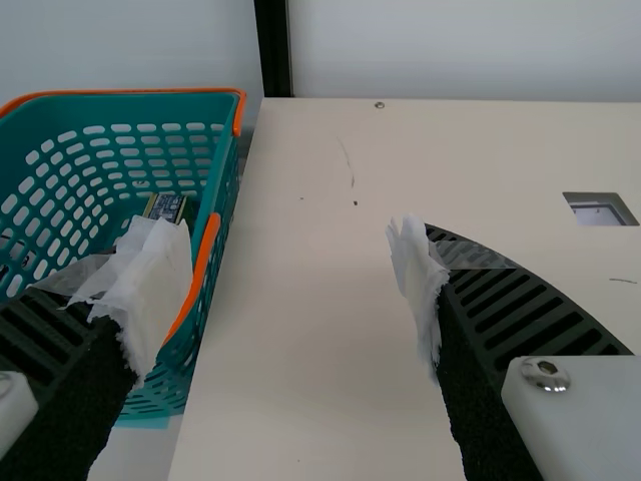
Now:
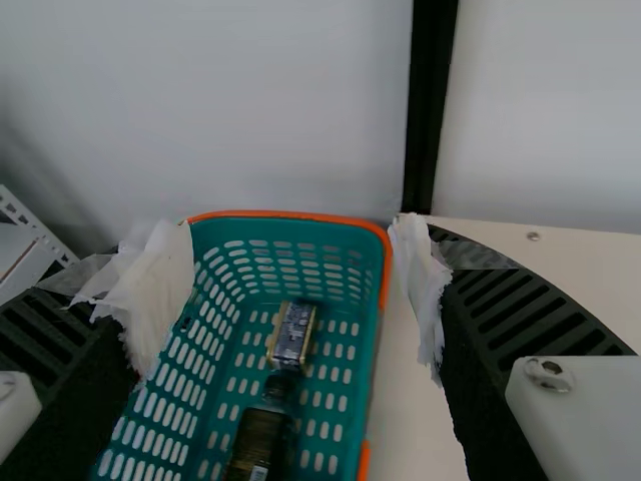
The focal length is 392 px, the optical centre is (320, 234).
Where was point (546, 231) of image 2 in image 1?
[391, 101]
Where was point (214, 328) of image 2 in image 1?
[75, 219]
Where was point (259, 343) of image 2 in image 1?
hidden
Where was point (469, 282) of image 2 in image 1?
on the gripper
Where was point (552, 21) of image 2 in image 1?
out of view
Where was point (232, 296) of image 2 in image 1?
[99, 196]
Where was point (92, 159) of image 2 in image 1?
out of view
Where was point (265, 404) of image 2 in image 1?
hidden
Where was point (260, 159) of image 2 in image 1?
[124, 62]
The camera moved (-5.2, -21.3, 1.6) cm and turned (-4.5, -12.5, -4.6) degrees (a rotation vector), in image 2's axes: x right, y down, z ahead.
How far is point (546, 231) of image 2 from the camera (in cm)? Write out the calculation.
Match in image 1: (391, 101)
Lens distortion: small
Corrected for the turn = (391, 101) rotated by (4.5, 12.5, 4.6) degrees = (502, 65)
Parallax in y = 65 - 231 = -166 px
Pixels from centre = 65 - 234 = -169 px
Depth = (focal length * move down - pixels from centre * move ahead) / parallax = (392 * (-21.3) - (-169) * 1.6) / (-166) = (-8349.6 - (-270.4)) / (-166) = -8079.2 / (-166) = 48.7 cm
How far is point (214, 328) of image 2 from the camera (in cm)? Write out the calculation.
Match in image 1: (75, 219)
Lens distortion: small
Corrected for the turn = (75, 219) rotated by (4.5, 12.5, 4.6) degrees = (183, 176)
Parallax in y = 176 - 328 = -152 px
Pixels from centre = 176 - 234 = -58 px
Depth = (focal length * move down - pixels from centre * move ahead) / parallax = (392 * (-21.3) - (-58) * 1.6) / (-152) = (-8349.6 - (-92.8)) / (-152) = -8256.8 / (-152) = 54.3 cm
